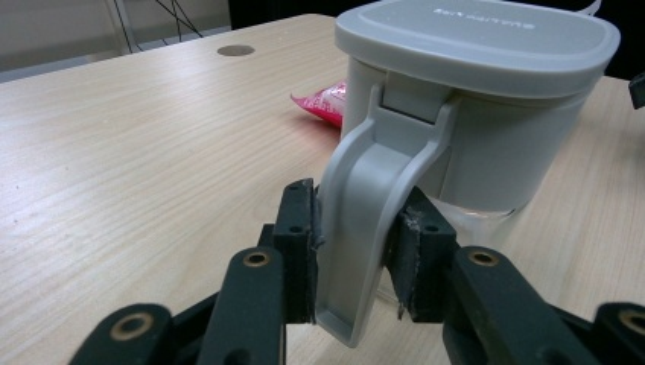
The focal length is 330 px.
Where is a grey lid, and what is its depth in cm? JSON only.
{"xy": [492, 47], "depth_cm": 7.3}
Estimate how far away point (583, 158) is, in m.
0.257
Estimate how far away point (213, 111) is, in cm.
29.4
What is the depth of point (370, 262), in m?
0.078
